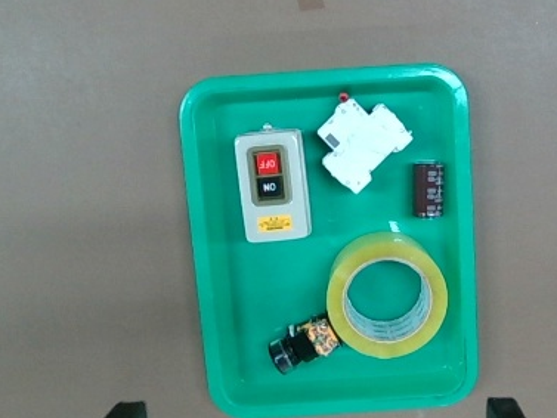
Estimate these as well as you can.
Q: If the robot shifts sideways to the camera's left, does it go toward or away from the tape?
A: away from
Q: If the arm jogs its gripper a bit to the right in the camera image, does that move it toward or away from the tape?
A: toward
